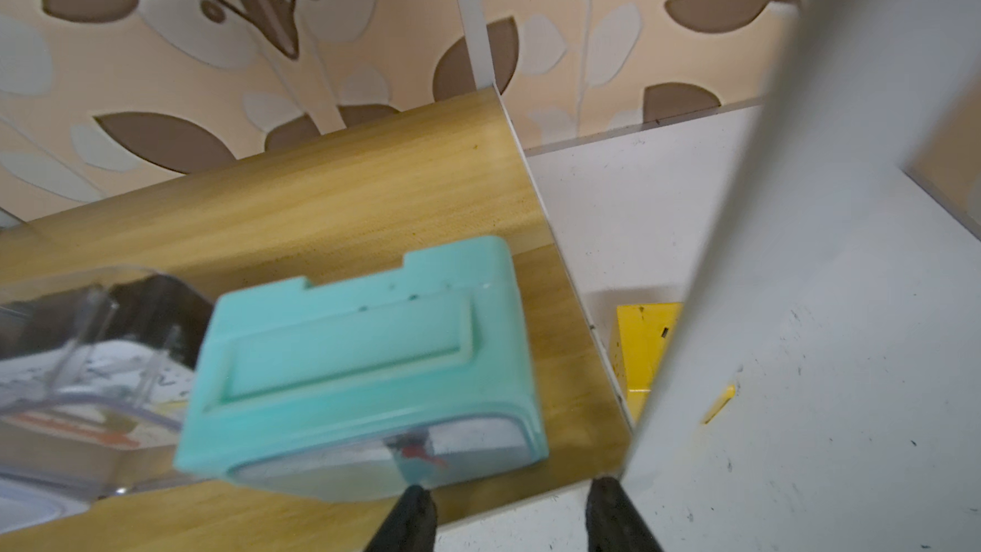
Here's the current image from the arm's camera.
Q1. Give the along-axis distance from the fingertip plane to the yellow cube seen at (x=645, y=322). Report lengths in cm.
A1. 14.3

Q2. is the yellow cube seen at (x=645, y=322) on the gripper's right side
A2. Yep

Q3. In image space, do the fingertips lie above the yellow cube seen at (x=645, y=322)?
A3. Nope

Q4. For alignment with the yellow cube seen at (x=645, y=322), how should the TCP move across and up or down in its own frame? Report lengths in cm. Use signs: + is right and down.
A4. [8.8, 3.4]

